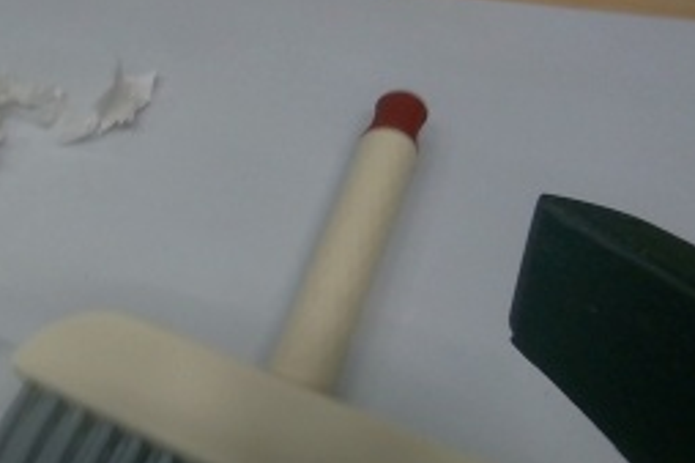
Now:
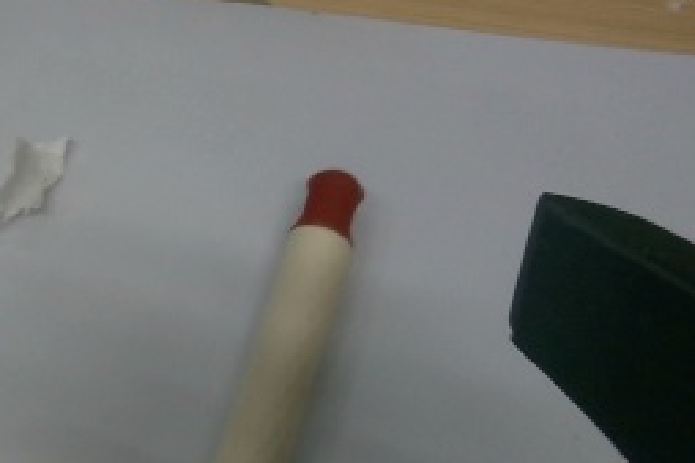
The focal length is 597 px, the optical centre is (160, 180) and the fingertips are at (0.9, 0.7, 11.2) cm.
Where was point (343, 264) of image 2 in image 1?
[410, 160]
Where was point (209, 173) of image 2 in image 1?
[284, 101]
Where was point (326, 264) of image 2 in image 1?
[395, 157]
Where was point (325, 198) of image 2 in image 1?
[393, 111]
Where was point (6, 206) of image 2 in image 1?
[102, 119]
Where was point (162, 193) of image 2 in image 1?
[241, 115]
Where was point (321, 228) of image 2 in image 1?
[391, 131]
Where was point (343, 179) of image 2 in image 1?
[409, 99]
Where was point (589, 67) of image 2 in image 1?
[641, 32]
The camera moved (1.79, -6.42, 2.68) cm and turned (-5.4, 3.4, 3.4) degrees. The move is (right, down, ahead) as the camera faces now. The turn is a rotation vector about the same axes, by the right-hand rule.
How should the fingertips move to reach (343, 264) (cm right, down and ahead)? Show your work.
Same point in image 1: (410, 160)
Lens distortion: small
Without the rotation = (410, 160) rotated by (5.4, -3.4, -3.4) degrees = (368, 91)
Disparity in y = 91 - 264 = -173 px
Pixels from centre = 91 - 180 = -89 px
Depth = (focal length * move down - pixels from centre * move ahead) / disparity = (597 * (-6.42) - (-89) * 2.68) / (-173) = (-3832.74 - (-238.52)) / (-173) = -3594.22 / (-173) = 20.8 cm
Right of the camera = (x - centre x) * depth / focal length = (343 - 160) * 20.8 / 597 = 6.4 cm
Down from the camera = (y - centre y) * depth / focal length = (264 - 180) * 20.8 / 597 = 2.9 cm
From the fingertips = (right, down, depth) - fingertips = (6.4, 2.9, 20.8) - (0.9, 0.7, 11.2) = (5.5, 2.2, 9.6) cm
Between the fingers? no
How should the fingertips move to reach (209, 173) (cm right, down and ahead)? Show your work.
Same point in image 1: (284, 101)
Lens distortion: small
Without the rotation = (284, 101) rotated by (5.4, -3.4, -3.4) degrees = (243, 38)
Disparity in y = 38 - 173 = -135 px
Pixels from centre = 38 - 180 = -142 px
Depth = (focal length * move down - pixels from centre * move ahead) / disparity = (597 * (-6.42) - (-142) * 2.68) / (-135) = (-3832.74 - (-380.56)) / (-135) = -3452.18 / (-135) = 25.6 cm
Right of the camera = (x - centre x) * depth / focal length = (209 - 160) * 25.6 / 597 = 2.1 cm
Down from the camera = (y - centre y) * depth / focal length = (173 - 180) * 25.6 / 597 = -0.3 cm
From the fingertips = (right, down, depth) - fingertips = (2.1, -0.3, 25.6) - (0.9, 0.7, 11.2) = (1.2, -1.0, 14.4) cm
Between the fingers? no
